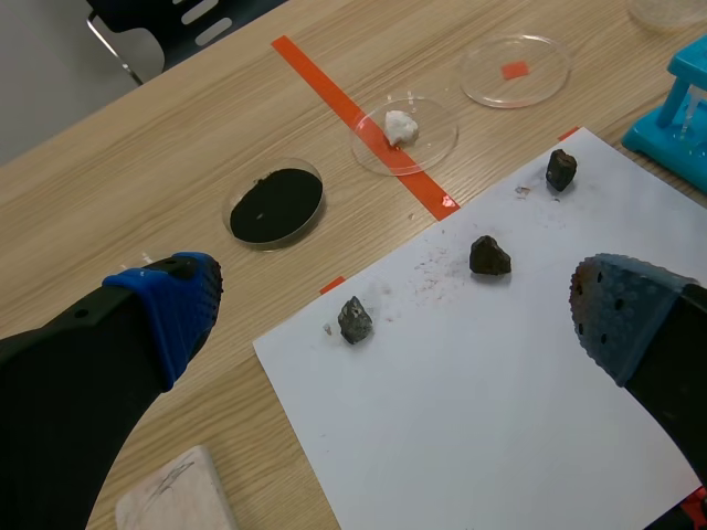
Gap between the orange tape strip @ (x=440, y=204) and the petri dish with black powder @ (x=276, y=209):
5.0 centimetres
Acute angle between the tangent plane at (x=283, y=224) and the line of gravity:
87°
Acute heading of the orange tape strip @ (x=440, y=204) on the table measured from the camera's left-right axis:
60°
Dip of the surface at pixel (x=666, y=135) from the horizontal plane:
4°
